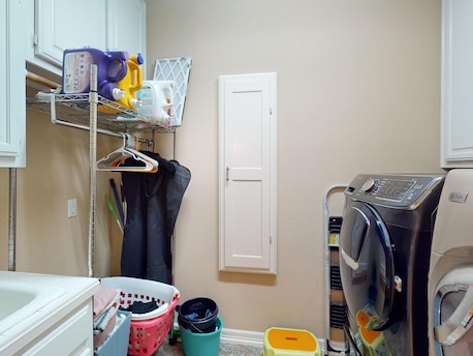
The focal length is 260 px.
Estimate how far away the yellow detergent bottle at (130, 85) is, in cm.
130.4
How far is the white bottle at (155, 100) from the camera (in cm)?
156.9
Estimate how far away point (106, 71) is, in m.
1.127
